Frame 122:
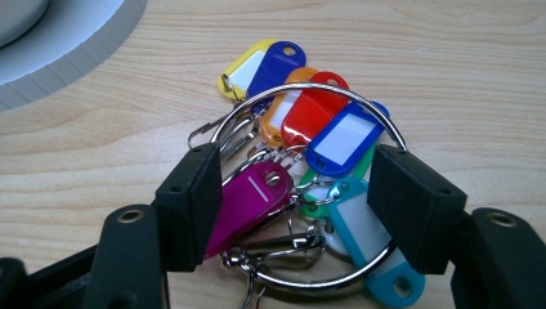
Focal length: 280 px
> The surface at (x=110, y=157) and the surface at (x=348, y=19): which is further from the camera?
The surface at (x=348, y=19), it's more distant.
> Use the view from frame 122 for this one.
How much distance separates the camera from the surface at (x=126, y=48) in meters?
The depth is 0.17 m.
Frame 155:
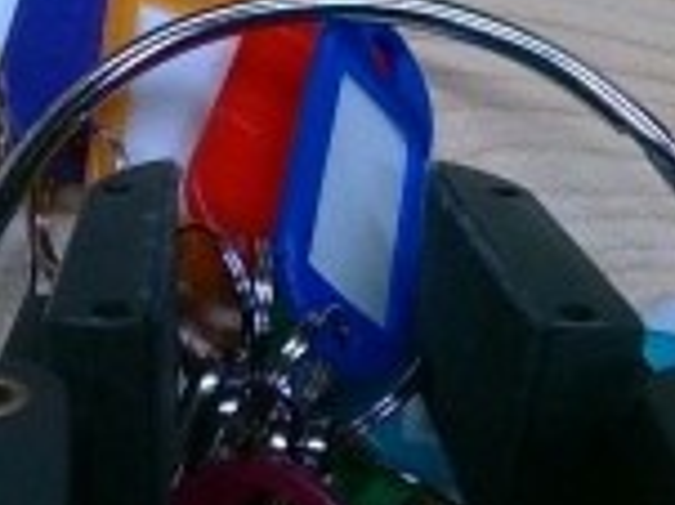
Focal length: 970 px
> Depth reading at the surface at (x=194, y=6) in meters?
It's roughly 0.10 m from the lens.
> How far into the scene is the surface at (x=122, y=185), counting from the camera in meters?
It's about 0.09 m away.
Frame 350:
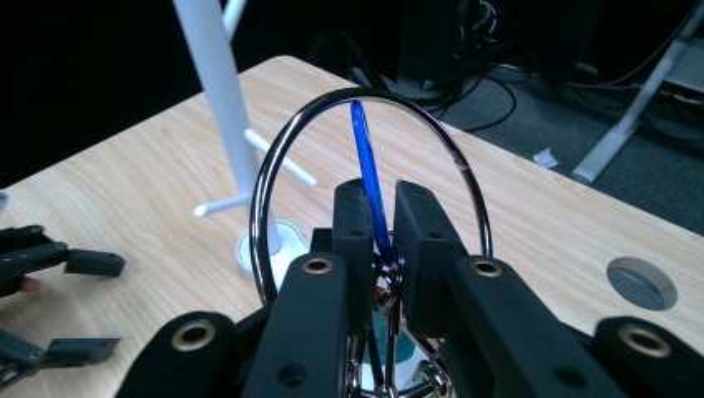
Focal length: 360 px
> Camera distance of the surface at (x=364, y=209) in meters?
About 0.09 m from the camera.
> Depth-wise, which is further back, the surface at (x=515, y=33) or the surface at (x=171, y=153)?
The surface at (x=515, y=33), it's more distant.
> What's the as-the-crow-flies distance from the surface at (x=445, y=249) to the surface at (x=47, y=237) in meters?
roughly 0.33 m
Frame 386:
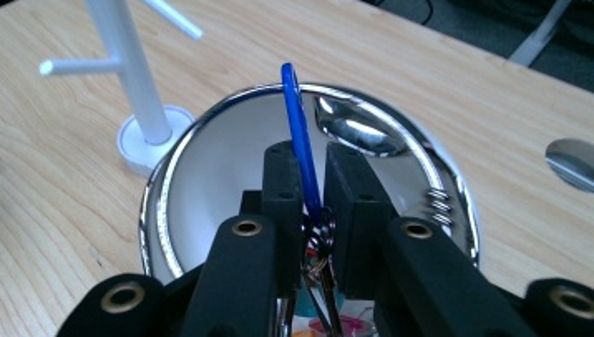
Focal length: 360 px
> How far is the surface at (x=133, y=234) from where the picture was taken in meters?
It's roughly 0.23 m from the lens.
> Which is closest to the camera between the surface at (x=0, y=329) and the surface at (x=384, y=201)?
The surface at (x=384, y=201), it seems.
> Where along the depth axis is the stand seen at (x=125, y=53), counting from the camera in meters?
Estimated at 0.19 m.
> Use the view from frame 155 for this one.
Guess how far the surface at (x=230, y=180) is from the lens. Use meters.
I'd say 0.10 m.
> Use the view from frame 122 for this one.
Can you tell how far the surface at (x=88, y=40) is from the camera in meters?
Close to 0.15 m.
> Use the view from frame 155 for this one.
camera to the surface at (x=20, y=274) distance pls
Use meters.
The depth is 0.10 m.
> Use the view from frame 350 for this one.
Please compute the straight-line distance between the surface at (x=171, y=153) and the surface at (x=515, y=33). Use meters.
1.75 m or so.
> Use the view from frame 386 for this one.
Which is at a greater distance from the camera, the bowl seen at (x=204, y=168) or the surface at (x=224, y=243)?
The bowl seen at (x=204, y=168) is further away.
